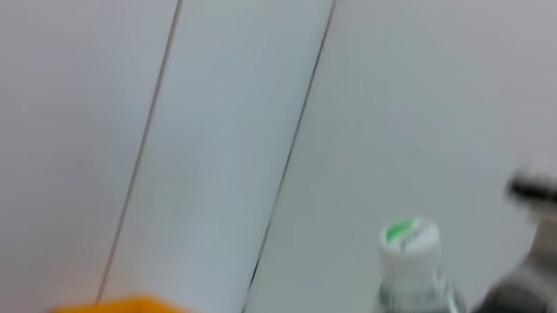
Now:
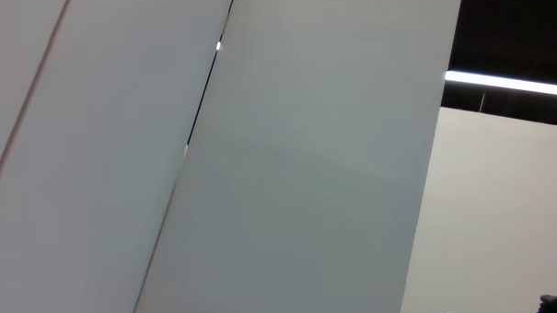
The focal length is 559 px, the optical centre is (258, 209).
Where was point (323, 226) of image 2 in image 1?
[492, 50]
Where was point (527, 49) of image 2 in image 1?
out of view
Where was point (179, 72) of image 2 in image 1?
out of view
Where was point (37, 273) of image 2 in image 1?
[214, 105]
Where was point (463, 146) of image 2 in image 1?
out of view
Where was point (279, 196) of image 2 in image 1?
[443, 19]
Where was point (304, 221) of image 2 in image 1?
[470, 46]
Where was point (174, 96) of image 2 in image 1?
out of view
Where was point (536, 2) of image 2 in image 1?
out of view
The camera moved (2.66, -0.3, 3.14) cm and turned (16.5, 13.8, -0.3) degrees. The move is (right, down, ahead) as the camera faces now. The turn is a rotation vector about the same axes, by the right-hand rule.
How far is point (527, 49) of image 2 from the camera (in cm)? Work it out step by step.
Match in image 1: out of view, so can't triangulate
Depth by eye ≈ 344.7 cm
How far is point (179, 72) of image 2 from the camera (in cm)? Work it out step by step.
Match in image 1: out of view, so can't triangulate
Depth by eye ≈ 83.1 cm
